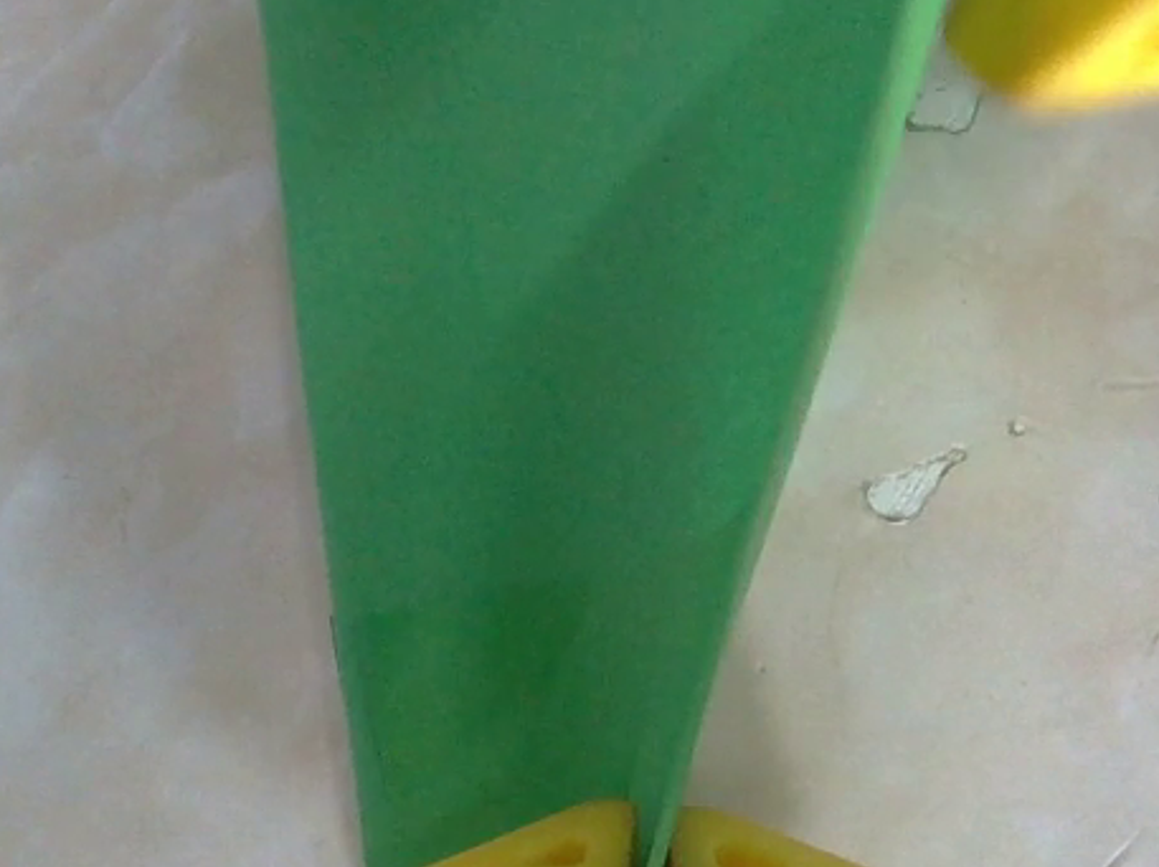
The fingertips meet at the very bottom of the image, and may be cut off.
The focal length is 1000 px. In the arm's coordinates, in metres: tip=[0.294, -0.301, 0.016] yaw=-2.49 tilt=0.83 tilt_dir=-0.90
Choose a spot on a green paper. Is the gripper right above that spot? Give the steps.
Green paper: at (592, 117)
Going straight down, the gripper lands at: (654, 860)
Offset right in the image ≈ -0.009 m
Offset up in the image ≈ 0.084 m
Image right, in the arm's axes = (cos(yaw), sin(yaw)) = (cos(-2.49), sin(-2.49)) = (-0.795, -0.606)
Image up, in the arm's axes = (-sin(yaw), cos(yaw)) = (0.606, -0.795)
Move = offset right * image right + offset up * image up = -0.009 * (-0.795, -0.606) + 0.084 * (0.606, -0.795) = (0.058, -0.061) m
Target = tip + move = (0.294, -0.301) + (0.058, -0.061) = (0.352, -0.362) m
Distance to move = sqrt(0.058^2 + (-0.061)^2) = 0.084 m
Lined up (within 0.02 m)? 0.084 >= 0.02, so no
